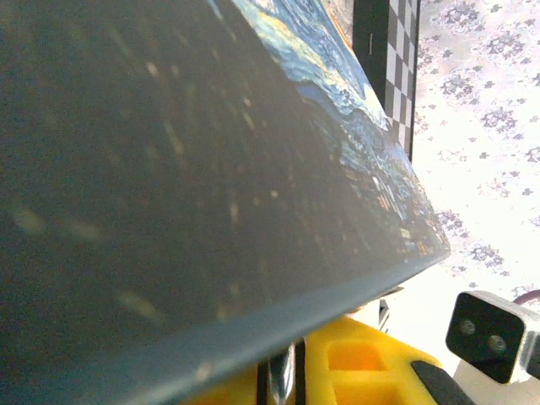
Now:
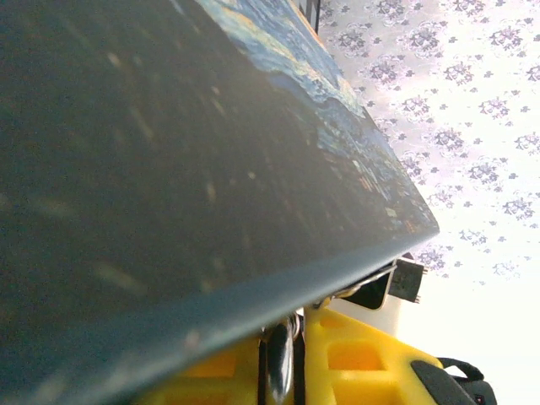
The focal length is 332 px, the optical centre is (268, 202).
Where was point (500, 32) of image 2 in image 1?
out of view
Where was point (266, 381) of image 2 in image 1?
on the gripper
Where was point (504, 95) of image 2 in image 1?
out of view
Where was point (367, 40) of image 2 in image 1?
[483, 10]
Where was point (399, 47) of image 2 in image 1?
[530, 9]
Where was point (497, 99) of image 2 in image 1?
out of view
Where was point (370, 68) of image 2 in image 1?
[489, 42]
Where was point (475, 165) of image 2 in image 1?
out of view
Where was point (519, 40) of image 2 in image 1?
out of view
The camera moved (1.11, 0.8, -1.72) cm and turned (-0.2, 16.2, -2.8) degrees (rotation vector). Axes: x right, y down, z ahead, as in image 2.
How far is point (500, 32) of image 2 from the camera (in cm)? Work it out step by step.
Match in image 1: out of view, so can't triangulate
Depth ≈ 52.7 cm
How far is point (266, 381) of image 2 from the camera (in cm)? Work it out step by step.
Match in image 1: it moves with the camera, so can't triangulate
Depth ≈ 6.0 cm
